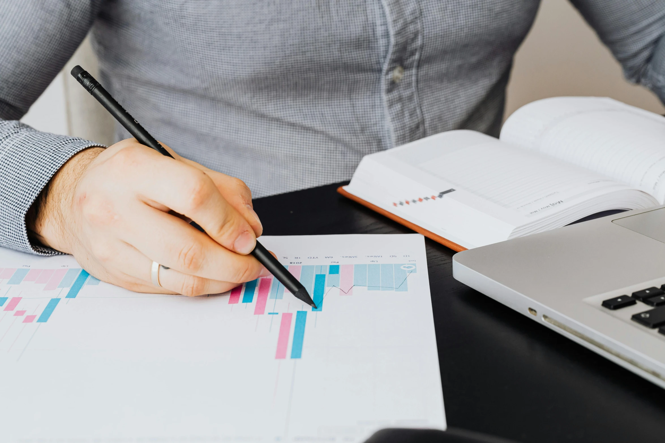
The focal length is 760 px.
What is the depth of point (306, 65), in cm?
58.3
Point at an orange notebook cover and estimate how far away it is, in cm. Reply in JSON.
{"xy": [402, 220], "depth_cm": 45.7}
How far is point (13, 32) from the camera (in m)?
0.532
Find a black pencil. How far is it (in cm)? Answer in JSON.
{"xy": [157, 147], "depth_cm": 40.0}
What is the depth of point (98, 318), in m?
0.373
